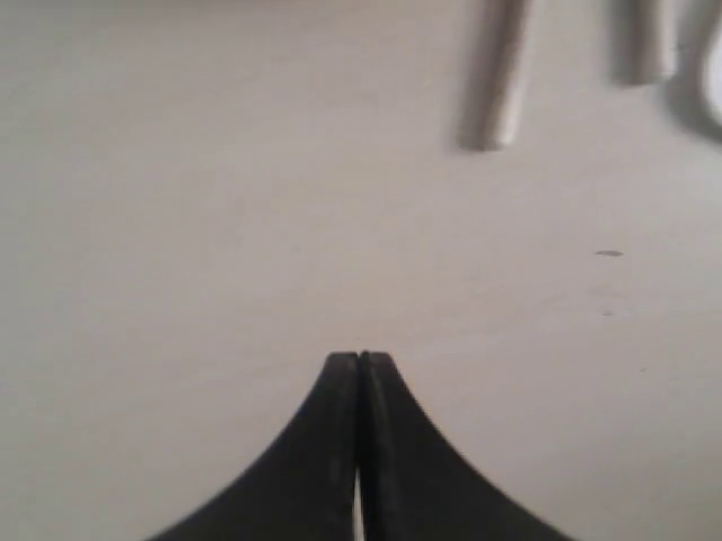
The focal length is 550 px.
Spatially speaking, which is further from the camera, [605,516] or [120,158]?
[605,516]

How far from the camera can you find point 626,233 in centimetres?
29.3

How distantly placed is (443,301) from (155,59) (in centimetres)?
18.3

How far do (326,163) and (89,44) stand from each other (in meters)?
0.12

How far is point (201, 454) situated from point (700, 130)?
1.002 ft

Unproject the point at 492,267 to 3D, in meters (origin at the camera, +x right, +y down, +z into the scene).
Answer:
(0.069, 0.012, 0.288)

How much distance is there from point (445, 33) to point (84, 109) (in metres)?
0.17

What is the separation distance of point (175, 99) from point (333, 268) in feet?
0.36

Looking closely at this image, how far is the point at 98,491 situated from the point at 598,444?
26.3 centimetres

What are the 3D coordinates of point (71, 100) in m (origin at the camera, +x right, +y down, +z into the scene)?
(-0.133, -0.067, 0.260)

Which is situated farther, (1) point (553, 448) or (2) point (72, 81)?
(1) point (553, 448)

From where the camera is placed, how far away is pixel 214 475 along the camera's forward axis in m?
0.29

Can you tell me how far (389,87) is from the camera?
0.892 ft

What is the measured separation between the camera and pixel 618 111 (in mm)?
284

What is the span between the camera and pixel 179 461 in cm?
28.6

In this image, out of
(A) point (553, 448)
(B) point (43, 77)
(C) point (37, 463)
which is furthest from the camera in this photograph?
(A) point (553, 448)

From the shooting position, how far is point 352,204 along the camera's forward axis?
0.911ft

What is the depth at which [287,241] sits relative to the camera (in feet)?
0.91

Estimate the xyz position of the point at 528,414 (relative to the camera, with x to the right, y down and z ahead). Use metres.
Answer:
(0.091, 0.091, 0.300)

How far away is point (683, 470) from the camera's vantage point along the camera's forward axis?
313mm

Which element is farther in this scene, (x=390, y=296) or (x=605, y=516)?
(x=605, y=516)

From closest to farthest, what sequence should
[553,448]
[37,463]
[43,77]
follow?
[43,77], [37,463], [553,448]

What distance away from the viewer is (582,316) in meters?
0.30
